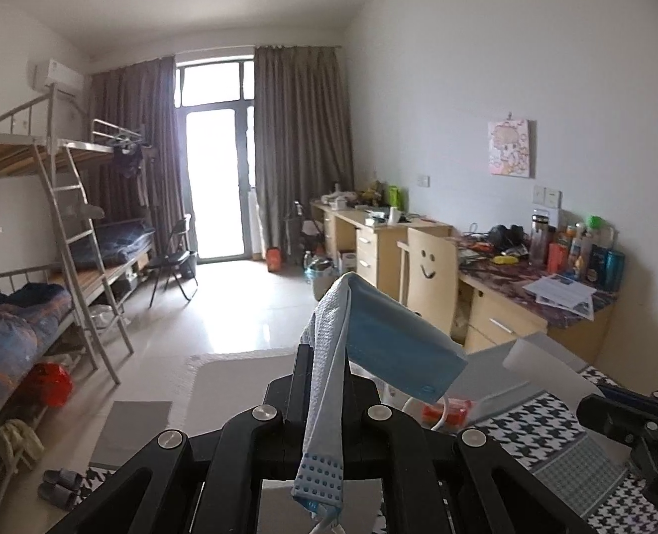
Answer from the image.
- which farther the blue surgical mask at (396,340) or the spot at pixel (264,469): The blue surgical mask at (396,340)
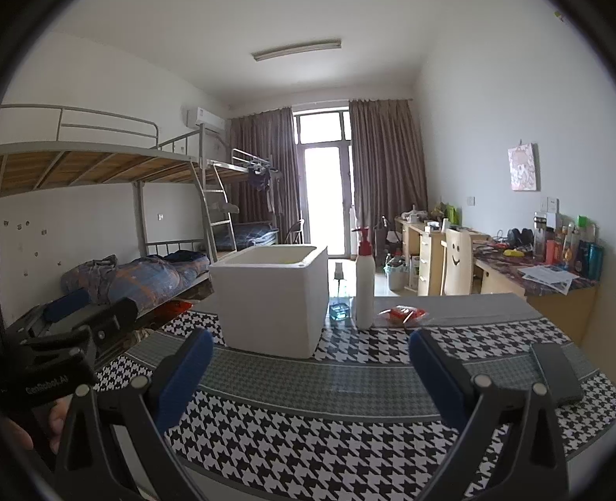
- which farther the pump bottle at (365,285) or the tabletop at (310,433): The pump bottle
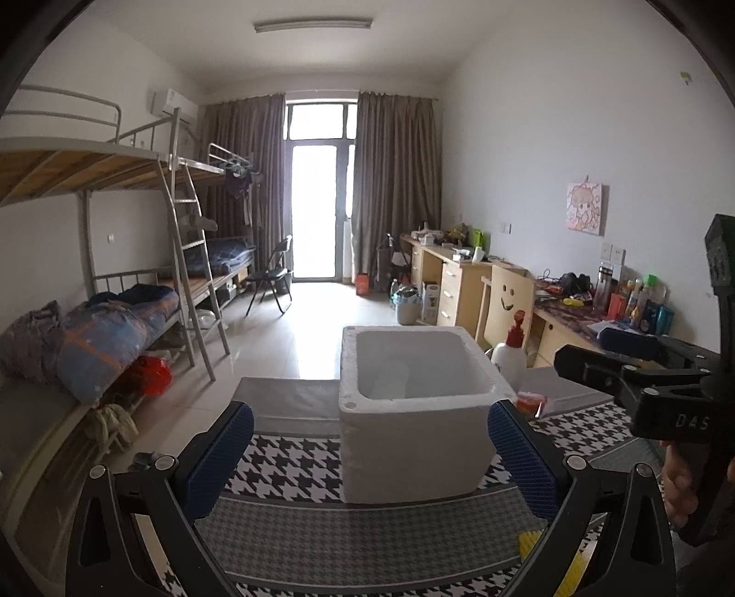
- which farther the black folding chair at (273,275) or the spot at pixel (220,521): The black folding chair at (273,275)
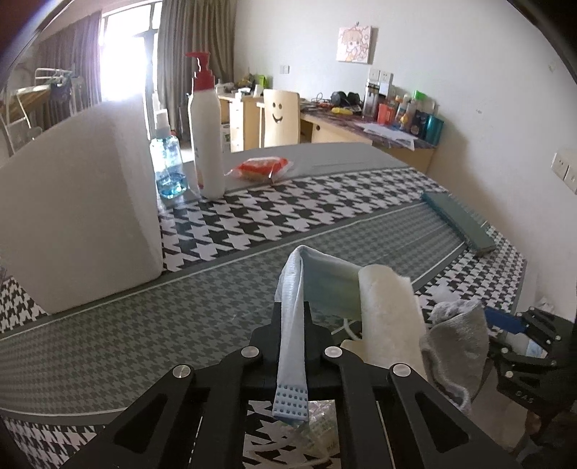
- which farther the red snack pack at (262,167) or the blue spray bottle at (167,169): The red snack pack
